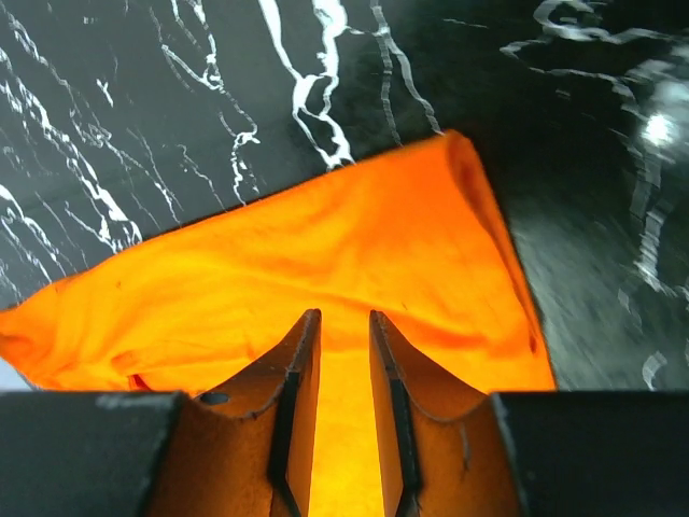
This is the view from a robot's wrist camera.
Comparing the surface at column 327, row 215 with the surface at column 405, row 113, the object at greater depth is the surface at column 327, row 215.
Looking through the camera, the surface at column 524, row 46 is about thirteen centimetres away.
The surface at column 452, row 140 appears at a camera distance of sixteen centimetres.
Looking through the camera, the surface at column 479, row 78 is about fourteen centimetres away.
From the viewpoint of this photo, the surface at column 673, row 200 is thirteen centimetres away.
